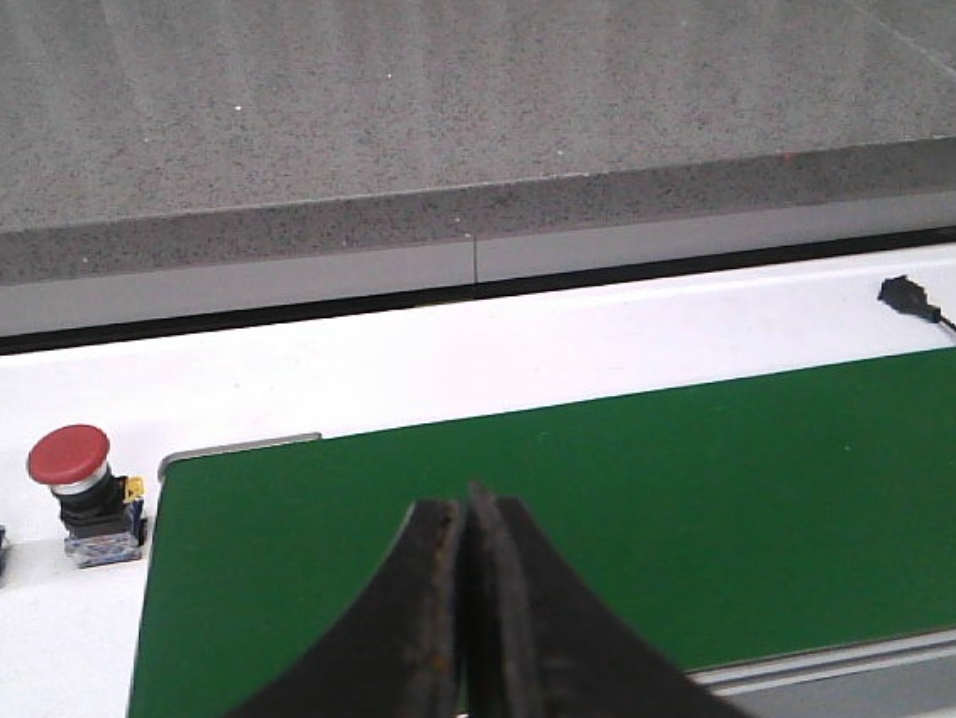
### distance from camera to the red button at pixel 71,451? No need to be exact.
About 41 cm from the camera.

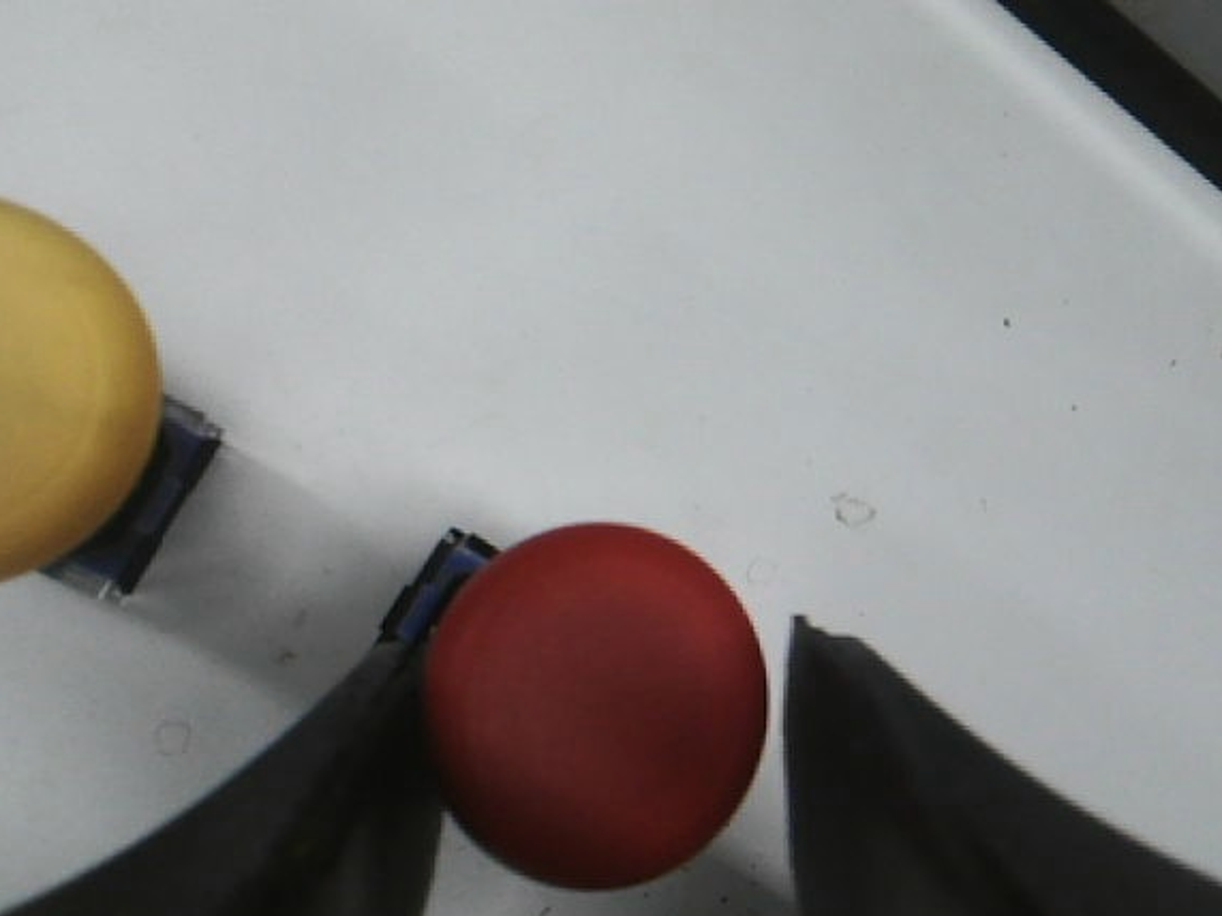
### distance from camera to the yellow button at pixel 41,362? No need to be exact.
About 10 cm from the camera.

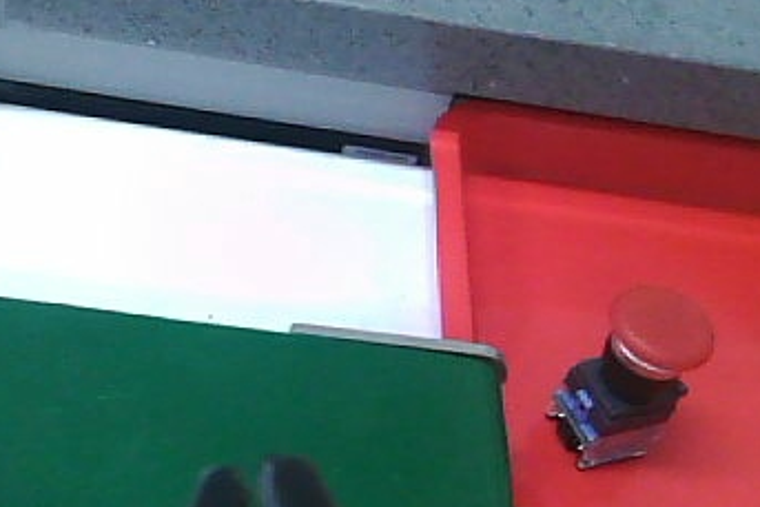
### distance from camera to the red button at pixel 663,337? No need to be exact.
About 40 cm from the camera.

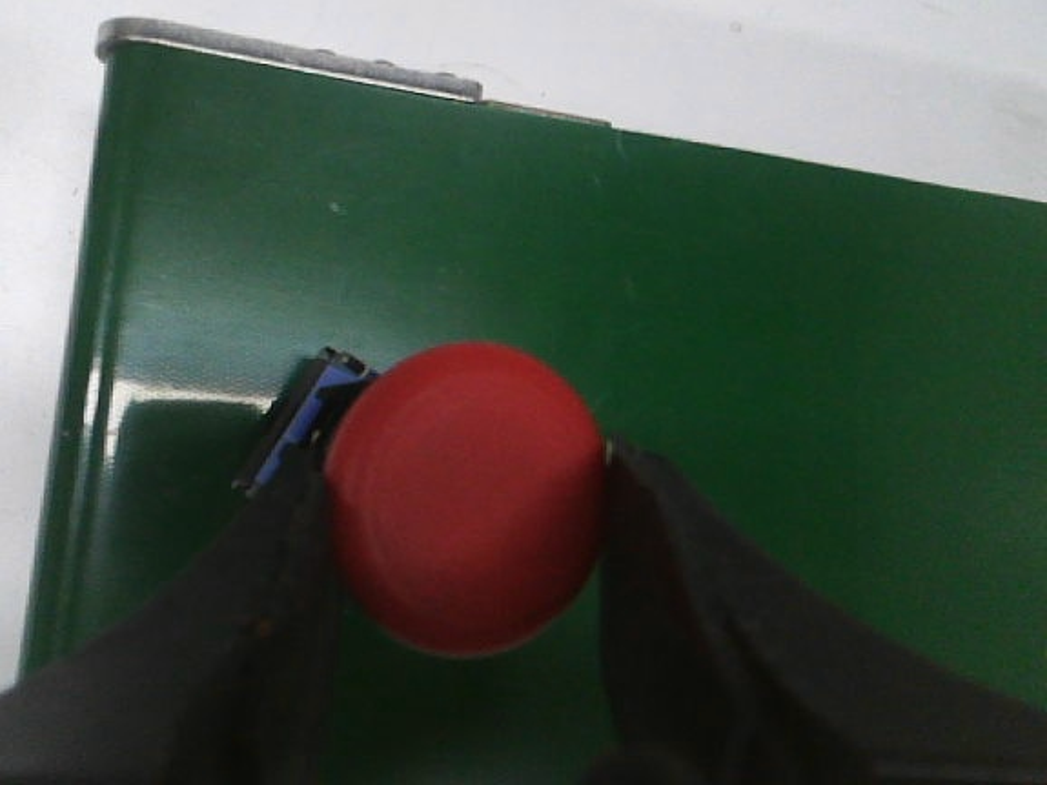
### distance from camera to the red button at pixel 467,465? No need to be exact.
About 12 cm from the camera.

